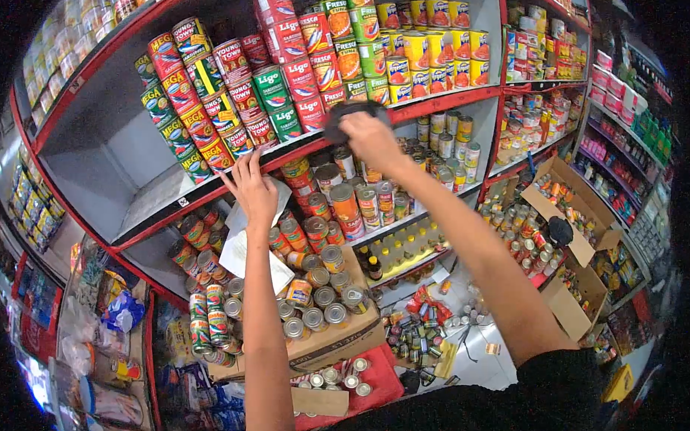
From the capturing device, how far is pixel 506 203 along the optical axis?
3.540ft

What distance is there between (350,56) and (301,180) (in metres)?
0.37

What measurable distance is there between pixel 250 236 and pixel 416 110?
0.43m

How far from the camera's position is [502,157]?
799mm

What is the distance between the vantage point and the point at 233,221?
637mm

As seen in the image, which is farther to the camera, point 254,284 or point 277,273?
point 277,273

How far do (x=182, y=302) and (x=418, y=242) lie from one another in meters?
1.06

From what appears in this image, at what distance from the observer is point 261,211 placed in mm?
389

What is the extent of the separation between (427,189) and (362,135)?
0.14 metres

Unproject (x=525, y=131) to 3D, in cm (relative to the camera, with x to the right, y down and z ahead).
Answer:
(81.0, -37.5, 73.3)

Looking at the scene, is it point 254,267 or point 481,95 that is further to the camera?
point 481,95

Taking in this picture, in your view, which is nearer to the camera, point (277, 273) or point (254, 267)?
point (254, 267)

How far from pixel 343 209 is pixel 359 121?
28.6cm

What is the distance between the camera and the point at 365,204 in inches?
25.29

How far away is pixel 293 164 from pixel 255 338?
0.46 meters

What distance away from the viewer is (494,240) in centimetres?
28.0

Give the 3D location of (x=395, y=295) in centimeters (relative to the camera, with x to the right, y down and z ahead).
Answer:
(32.2, 51.1, 138.2)

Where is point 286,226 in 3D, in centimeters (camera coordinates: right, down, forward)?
(-16.1, 3.1, 62.5)

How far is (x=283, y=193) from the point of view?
2.013 ft

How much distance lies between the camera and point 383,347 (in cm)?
81.5

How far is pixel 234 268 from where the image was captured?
58.6 cm
